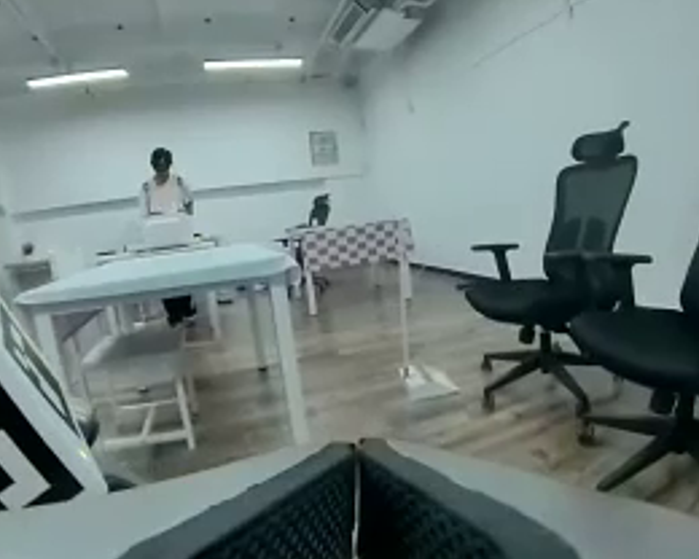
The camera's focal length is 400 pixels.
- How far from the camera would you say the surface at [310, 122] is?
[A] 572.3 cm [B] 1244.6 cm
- A
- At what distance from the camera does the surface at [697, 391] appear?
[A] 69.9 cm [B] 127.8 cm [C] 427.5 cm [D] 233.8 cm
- A
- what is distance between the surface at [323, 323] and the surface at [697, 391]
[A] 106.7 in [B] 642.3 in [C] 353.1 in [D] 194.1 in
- A
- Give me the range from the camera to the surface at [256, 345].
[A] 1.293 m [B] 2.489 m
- B
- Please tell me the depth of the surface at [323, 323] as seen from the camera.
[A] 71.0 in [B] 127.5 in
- B
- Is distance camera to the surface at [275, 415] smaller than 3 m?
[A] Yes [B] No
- A
